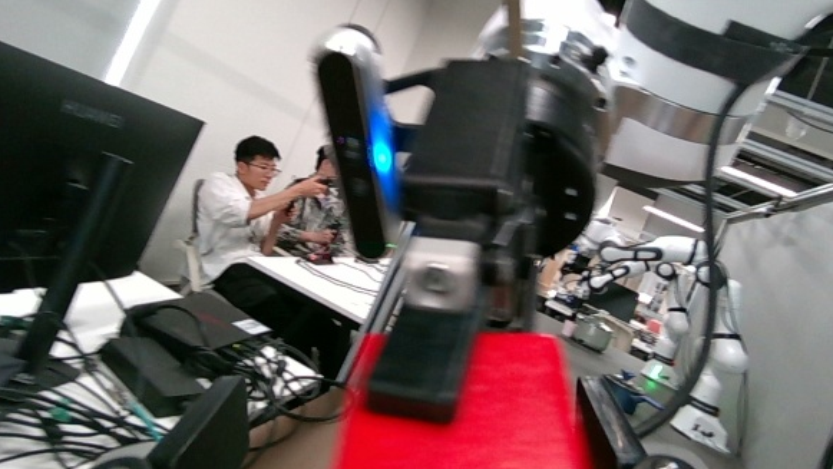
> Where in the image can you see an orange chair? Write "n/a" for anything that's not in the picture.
n/a
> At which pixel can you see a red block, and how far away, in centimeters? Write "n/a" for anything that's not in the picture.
[489, 445], 12.3 centimeters
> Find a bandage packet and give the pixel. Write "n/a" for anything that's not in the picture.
n/a
